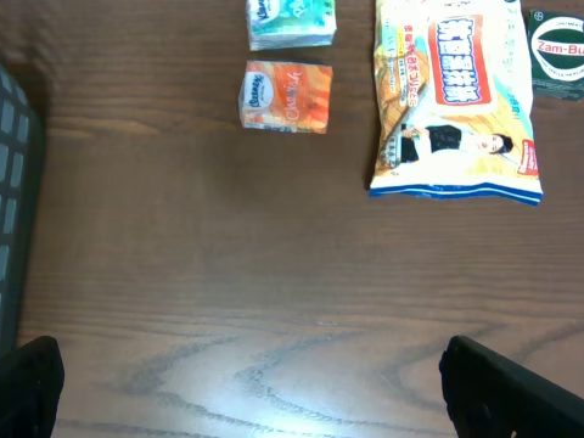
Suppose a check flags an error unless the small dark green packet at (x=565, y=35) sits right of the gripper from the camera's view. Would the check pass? Yes
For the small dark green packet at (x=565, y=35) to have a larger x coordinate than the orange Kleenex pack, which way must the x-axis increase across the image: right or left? Right
